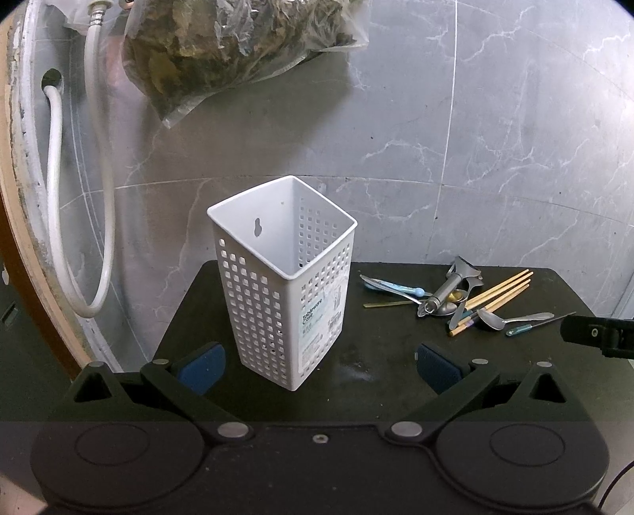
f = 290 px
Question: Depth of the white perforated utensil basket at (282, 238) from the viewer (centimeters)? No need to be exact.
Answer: It's roughly 30 centimeters from the lens.

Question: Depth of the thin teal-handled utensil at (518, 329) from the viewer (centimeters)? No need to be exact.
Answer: It's roughly 37 centimeters from the lens.

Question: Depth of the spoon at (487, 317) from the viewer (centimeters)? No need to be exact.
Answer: It's roughly 37 centimeters from the lens.

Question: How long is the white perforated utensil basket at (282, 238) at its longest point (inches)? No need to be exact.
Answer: That's around 8 inches.

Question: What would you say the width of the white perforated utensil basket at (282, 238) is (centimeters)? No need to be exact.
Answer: Roughly 12 centimeters.

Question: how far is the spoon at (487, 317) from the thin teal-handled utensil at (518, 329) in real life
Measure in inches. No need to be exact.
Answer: Just about 3 inches.

